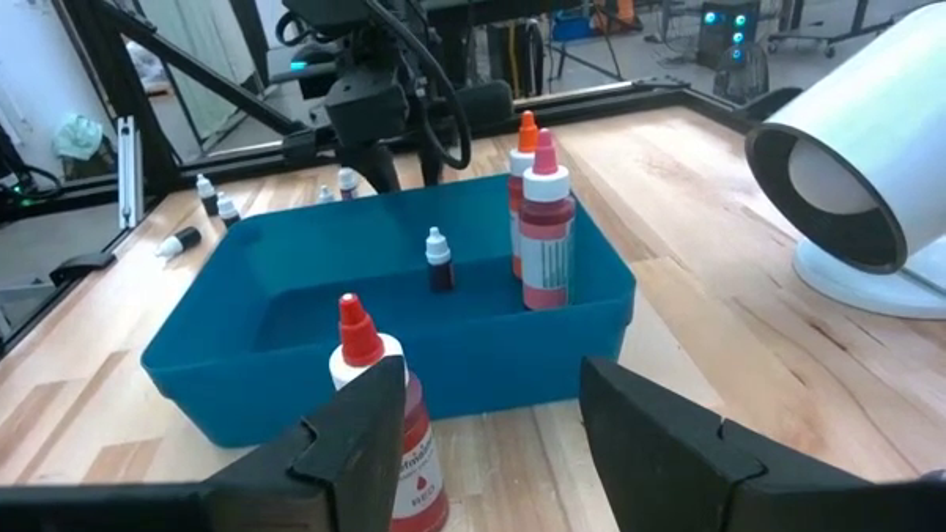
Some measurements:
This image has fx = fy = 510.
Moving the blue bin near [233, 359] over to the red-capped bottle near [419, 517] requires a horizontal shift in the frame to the right.
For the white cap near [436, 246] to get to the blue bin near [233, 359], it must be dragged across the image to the left.
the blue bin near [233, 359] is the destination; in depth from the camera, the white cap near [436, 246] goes closer
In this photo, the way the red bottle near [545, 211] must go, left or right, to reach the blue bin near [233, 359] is left.
